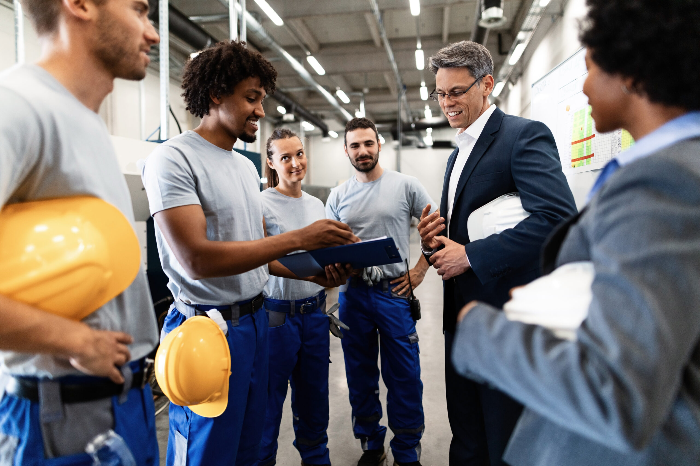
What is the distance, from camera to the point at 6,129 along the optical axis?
0.70 meters

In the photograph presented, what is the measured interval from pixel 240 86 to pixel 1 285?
3.76 feet

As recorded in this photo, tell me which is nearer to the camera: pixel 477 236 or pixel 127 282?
pixel 127 282

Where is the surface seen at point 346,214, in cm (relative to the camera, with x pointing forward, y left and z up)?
(267, 2, 12)

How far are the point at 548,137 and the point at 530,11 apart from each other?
5146 millimetres

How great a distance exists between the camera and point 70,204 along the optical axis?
2.55 ft

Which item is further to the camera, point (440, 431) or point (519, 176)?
point (440, 431)

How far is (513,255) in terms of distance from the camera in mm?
1430

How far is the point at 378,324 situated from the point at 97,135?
186 centimetres

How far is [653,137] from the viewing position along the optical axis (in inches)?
23.7

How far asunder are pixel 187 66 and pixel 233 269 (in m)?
0.91

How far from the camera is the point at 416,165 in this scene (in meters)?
15.5

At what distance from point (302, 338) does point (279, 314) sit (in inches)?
7.6

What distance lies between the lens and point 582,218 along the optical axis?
26.1 inches

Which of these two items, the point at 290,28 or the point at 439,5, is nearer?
the point at 439,5

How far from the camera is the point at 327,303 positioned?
6.11 m

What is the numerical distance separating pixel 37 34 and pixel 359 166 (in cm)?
193

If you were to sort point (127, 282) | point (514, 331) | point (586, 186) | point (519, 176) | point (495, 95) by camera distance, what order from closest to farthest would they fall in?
point (514, 331) < point (127, 282) < point (519, 176) < point (586, 186) < point (495, 95)

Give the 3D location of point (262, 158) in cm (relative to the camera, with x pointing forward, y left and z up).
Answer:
(1325, 285, 244)

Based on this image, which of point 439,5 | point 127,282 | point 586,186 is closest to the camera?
point 127,282

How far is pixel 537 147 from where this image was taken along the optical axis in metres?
1.47

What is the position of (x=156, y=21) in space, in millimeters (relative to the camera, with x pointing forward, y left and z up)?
(5059, 2415, 2639)

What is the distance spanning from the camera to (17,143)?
718 millimetres
